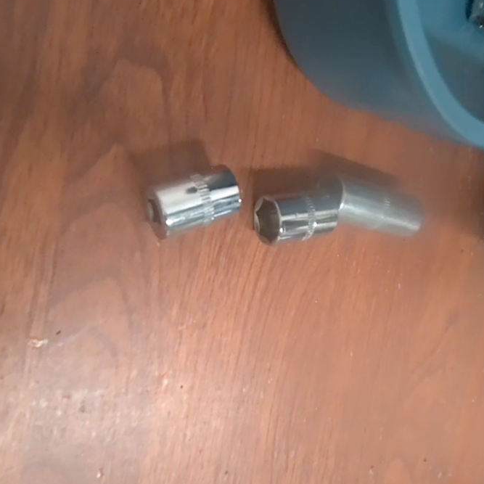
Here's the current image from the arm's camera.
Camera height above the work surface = 0.144 meters
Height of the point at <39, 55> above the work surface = 0.000 meters
